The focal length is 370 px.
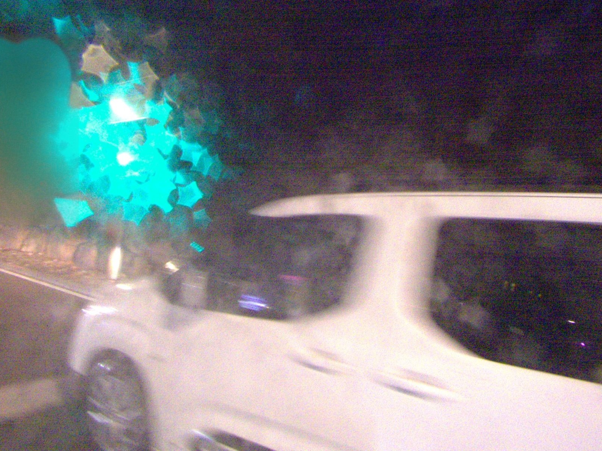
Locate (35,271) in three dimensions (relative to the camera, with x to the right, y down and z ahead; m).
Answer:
(-5.96, 0.99, 8.18)

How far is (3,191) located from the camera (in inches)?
461

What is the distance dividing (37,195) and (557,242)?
1253cm

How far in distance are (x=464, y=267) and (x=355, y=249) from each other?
456mm

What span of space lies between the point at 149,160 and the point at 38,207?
4.80m

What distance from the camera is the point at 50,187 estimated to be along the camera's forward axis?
33.5 feet

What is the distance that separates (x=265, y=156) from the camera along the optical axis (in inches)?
447

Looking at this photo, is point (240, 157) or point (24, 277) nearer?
point (24, 277)

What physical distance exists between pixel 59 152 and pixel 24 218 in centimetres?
913

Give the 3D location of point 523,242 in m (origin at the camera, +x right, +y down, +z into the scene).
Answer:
(0.82, 0.06, 1.38)

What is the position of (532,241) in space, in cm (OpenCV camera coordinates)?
(84, 6, 136)

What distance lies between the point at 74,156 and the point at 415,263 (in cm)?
1950

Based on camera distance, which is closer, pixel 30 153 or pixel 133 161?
pixel 133 161

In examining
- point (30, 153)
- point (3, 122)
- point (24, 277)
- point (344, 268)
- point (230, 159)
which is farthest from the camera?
point (30, 153)

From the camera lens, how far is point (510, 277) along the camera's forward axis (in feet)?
4.39

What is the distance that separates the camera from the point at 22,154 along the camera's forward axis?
21.9m

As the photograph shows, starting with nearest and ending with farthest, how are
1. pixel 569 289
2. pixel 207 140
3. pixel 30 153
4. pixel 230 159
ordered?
1. pixel 569 289
2. pixel 230 159
3. pixel 207 140
4. pixel 30 153

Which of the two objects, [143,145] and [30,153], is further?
[30,153]

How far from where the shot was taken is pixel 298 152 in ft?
36.3

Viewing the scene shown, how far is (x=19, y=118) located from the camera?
736 inches

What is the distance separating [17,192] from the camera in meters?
11.1

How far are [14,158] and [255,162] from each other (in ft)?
54.6

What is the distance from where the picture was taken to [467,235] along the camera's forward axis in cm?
149
